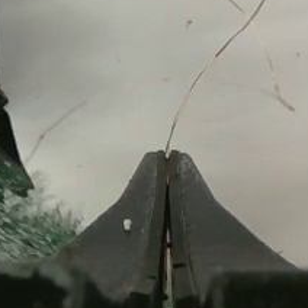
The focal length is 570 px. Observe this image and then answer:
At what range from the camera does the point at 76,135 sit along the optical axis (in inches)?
28.53

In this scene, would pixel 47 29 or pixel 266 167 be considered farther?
pixel 47 29

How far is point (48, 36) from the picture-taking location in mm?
809

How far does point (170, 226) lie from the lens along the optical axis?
97mm

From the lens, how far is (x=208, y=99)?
28.98 inches

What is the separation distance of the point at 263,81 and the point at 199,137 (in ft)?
0.391

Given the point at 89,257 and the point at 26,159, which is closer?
the point at 89,257

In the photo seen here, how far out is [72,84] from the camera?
76.4cm

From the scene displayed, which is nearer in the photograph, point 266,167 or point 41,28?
point 266,167

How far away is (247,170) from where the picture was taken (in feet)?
2.240

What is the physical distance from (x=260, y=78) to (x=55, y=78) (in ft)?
0.906

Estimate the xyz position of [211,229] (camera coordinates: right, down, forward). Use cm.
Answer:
(0.9, 1.2, 9.4)

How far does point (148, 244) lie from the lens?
87 mm

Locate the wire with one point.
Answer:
(211,58)

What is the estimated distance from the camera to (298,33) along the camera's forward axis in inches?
30.59

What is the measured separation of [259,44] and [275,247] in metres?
0.289

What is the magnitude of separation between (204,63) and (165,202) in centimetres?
67.4

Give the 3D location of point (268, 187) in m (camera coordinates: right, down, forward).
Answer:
(0.134, 0.039, 0.670)
